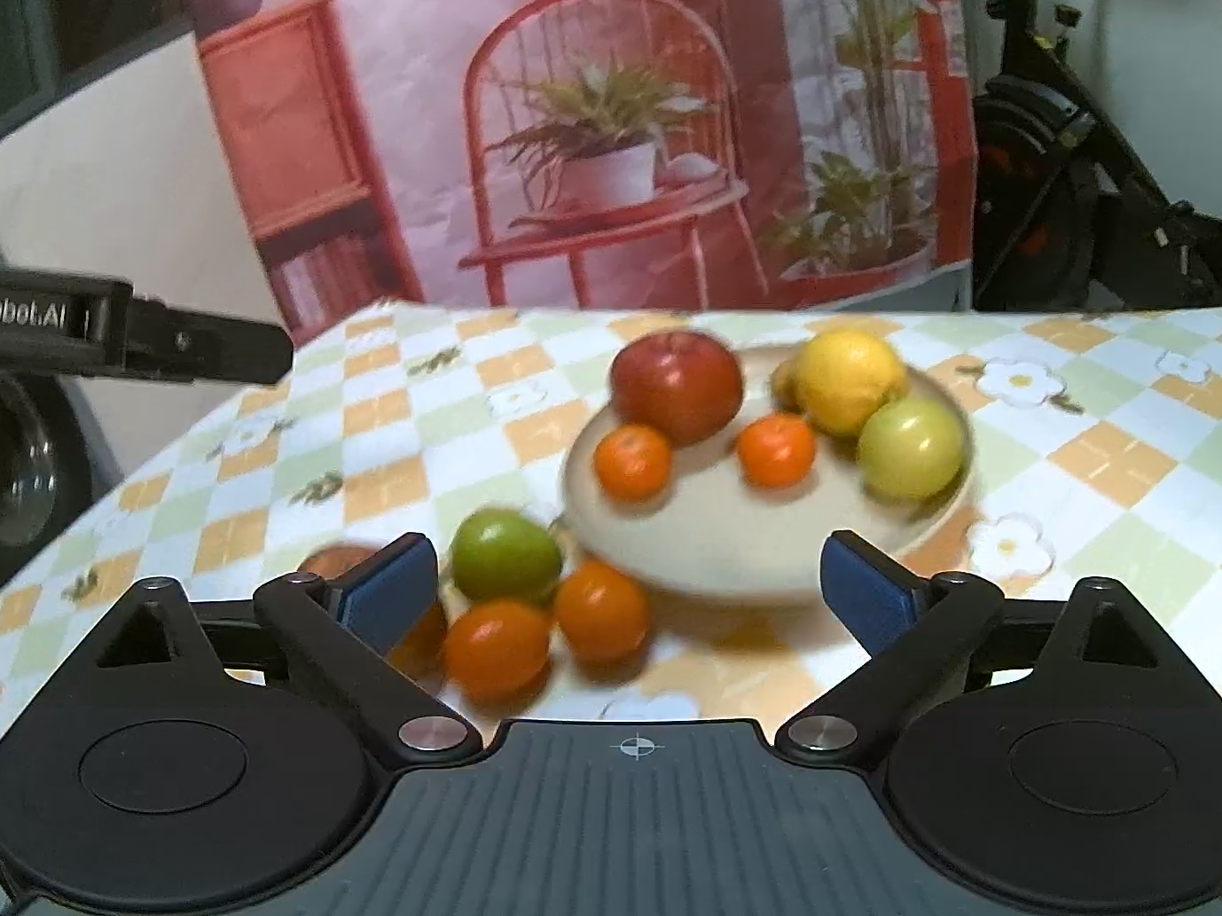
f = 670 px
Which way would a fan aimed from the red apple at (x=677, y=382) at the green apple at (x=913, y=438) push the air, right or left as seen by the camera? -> right
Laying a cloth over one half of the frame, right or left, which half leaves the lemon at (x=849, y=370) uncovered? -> left
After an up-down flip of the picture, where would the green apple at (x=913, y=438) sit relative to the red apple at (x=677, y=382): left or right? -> right
